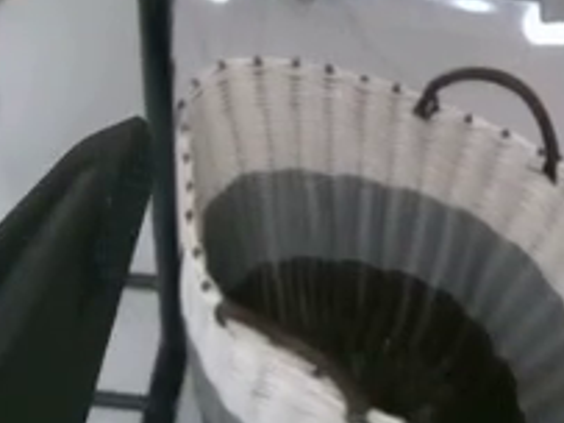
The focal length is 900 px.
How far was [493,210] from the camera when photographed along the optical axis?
2.971 ft

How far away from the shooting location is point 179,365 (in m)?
1.128

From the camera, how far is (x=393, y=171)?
93.4 centimetres

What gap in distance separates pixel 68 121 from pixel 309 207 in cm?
49.9

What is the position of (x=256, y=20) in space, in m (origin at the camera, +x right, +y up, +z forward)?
(-0.036, 0.317, 1.502)

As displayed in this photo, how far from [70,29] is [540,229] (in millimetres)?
875

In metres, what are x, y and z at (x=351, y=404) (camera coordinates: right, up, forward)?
(0.053, -0.139, 0.663)

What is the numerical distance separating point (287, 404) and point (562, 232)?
32.0cm

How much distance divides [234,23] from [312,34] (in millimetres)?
128

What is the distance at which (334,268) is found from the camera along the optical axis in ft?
3.520

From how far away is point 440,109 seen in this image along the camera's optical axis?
0.836 meters

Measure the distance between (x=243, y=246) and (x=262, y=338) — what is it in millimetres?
350

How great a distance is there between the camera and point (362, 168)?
947 millimetres

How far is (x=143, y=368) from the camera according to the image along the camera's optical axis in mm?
1145

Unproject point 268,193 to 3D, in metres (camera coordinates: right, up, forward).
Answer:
(-0.011, 0.021, 0.993)

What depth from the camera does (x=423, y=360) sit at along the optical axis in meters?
1.067

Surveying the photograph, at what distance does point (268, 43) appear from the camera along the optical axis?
1.482 m

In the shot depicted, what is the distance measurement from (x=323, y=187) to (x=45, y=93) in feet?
1.877
